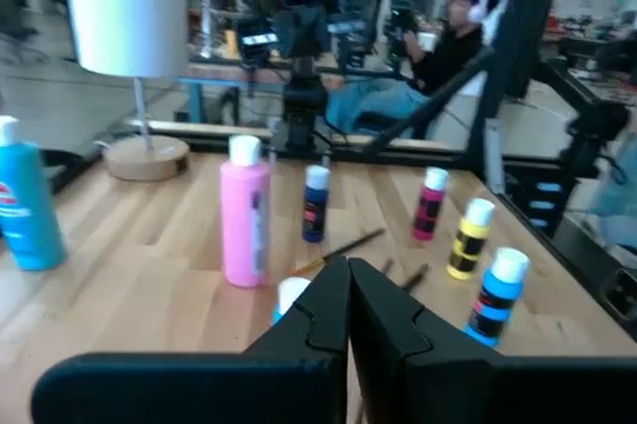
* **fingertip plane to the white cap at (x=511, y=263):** 203 millimeters.
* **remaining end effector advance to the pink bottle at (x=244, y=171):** 258 millimeters.
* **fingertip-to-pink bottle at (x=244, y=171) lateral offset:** Left by 79 millimeters.
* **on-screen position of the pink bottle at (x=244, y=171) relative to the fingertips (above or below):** Above.
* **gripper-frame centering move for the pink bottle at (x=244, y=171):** Left by 79 millimeters, down by 29 millimeters.
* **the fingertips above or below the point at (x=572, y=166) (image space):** Below.
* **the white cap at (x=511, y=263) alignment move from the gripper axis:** Right by 160 millimeters, down by 98 millimeters.
